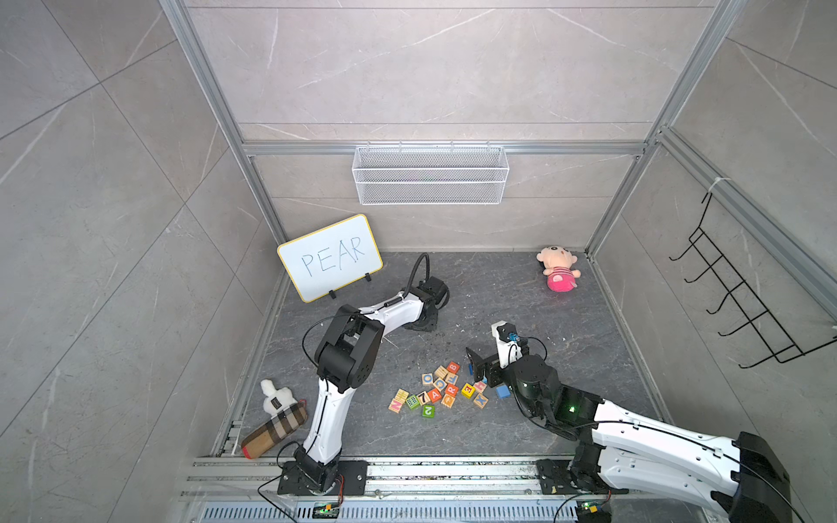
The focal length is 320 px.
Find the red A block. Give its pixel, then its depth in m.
(435, 395), 0.865 m
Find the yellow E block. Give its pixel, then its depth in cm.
(468, 391), 87.3 cm
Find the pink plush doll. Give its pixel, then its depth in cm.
(558, 262), 111.3 cm
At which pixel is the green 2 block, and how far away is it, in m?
(428, 411), 0.839 m
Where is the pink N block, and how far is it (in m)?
(395, 405), 0.854 m
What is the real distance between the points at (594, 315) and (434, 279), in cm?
59.1
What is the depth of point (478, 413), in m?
0.85
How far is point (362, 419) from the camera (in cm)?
84.1
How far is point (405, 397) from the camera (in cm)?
86.5
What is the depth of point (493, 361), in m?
0.67
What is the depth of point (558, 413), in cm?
57.4
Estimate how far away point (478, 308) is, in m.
1.07
